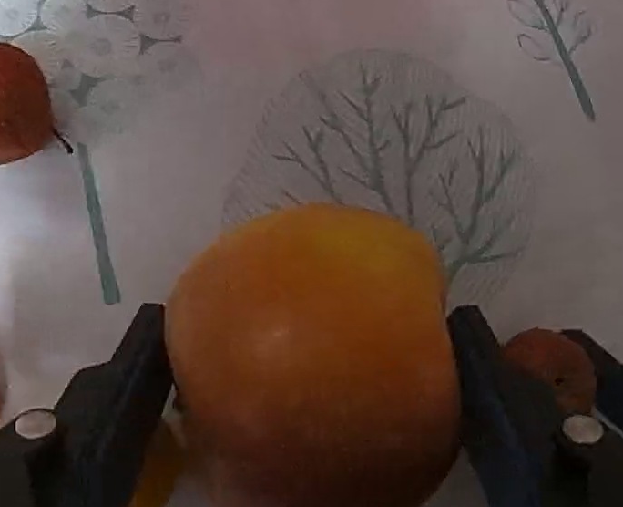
How far does the spot at pixel <250, 73> lie from the point of view of this shot? I need it in mm. Leave out the unit.
154
For this image, is the camera closer to the spot at pixel <479, 284> or not, when compared with the spot at pixel <524, 403>? Write 1 for yes and 0 for no.
0
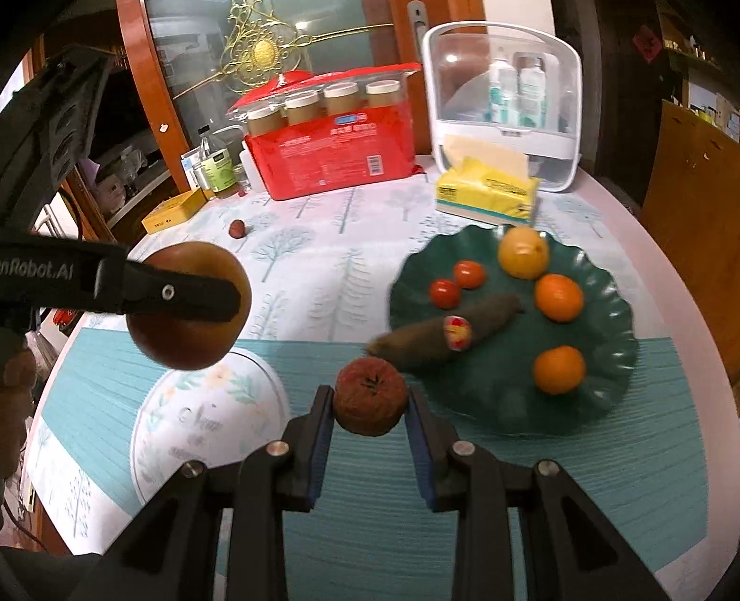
How far does the spot at pixel <506, 419> lie from the point of view of this shot? I need it in mm. Leave out the unit.
169
For this image, is the camera closer to the spot at pixel <581, 282> or not, when compared with the spot at pixel <522, 460>? Write 1 for yes and 0 for no.
0
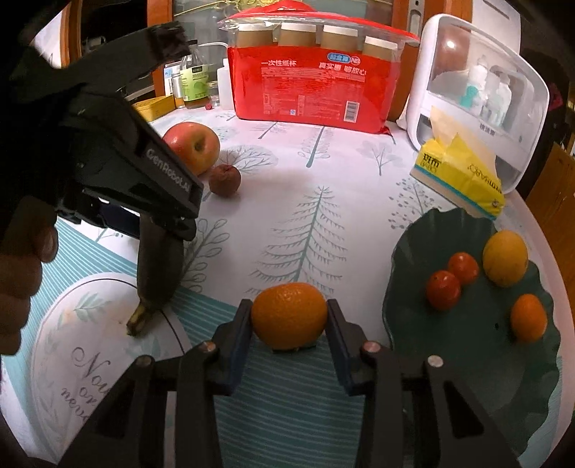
How far does the spot at pixel <191, 176> lie from the point of view of this shot? I need it in mm. Leave out the unit.
92
For this image, is the camera closer to the spot at pixel <399, 86> or not, when compared with the spot at pixel <261, 386>? Write 1 for yes and 0 for no.
0
